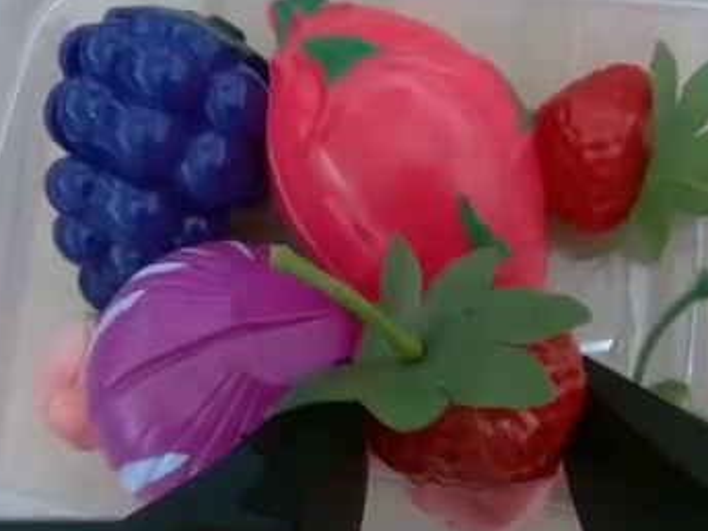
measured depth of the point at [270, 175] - 0.120m
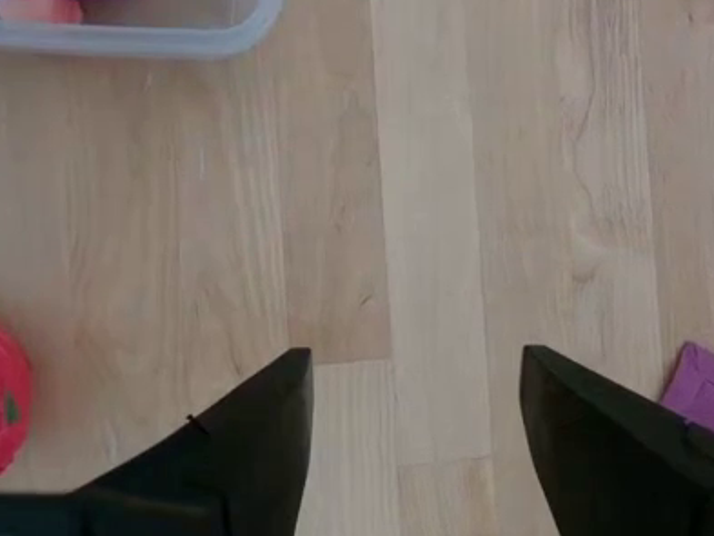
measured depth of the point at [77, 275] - 0.256m
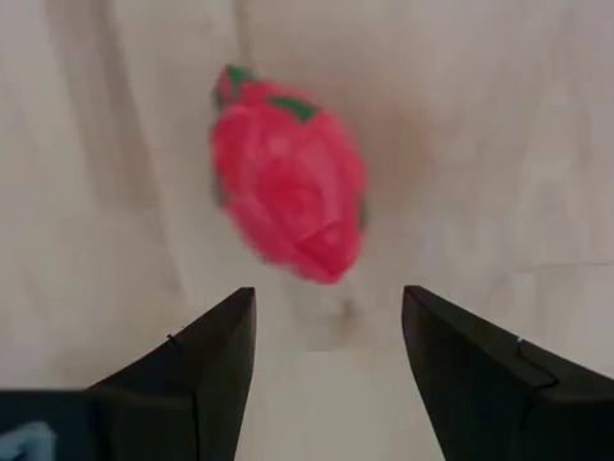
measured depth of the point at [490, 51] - 0.145m
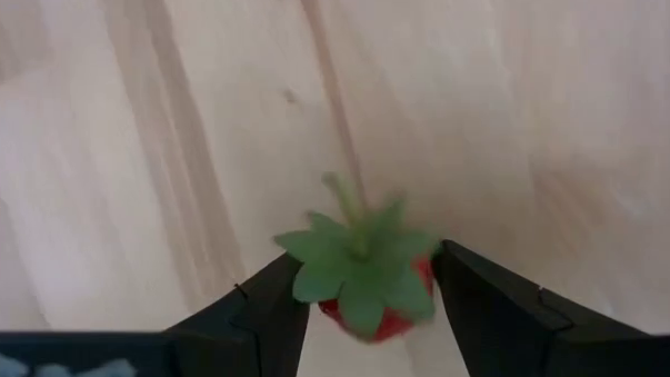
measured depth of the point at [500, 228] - 0.094m
